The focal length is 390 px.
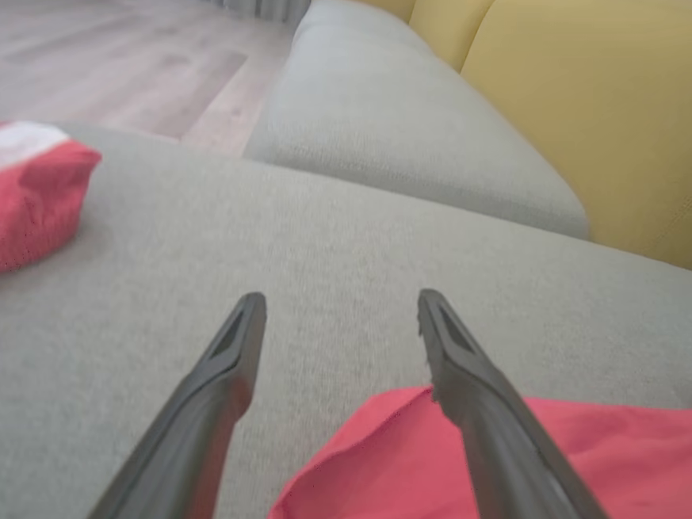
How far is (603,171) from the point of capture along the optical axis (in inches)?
26.98

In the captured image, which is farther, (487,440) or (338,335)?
(338,335)

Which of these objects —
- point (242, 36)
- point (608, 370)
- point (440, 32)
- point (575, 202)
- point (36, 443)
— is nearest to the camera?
point (36, 443)

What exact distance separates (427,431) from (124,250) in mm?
196

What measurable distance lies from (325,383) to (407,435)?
0.047 meters

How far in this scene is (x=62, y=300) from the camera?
0.625 feet

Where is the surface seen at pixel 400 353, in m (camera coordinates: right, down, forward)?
(0.031, 0.053, 0.218)

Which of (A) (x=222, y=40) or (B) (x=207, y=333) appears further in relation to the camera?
(A) (x=222, y=40)

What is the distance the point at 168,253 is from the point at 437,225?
23.2 cm

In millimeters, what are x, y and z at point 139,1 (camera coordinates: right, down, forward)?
(-1346, -1681, 2475)

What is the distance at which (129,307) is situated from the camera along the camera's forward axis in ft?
0.647

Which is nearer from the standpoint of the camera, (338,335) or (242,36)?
(338,335)

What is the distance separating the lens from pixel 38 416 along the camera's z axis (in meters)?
0.147

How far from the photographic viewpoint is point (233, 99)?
153.1 cm

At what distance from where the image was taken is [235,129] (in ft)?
4.283

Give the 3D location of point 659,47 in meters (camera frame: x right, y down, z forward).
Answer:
(0.521, -0.353, 0.635)

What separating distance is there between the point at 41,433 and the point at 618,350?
336mm

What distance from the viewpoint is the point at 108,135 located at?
348 millimetres

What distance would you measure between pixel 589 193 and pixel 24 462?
0.824 meters

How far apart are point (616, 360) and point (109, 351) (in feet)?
1.004

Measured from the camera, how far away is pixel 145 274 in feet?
0.713

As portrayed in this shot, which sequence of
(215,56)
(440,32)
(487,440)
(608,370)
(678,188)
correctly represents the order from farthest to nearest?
1. (215,56)
2. (440,32)
3. (678,188)
4. (608,370)
5. (487,440)

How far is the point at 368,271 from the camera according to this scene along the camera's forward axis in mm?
270
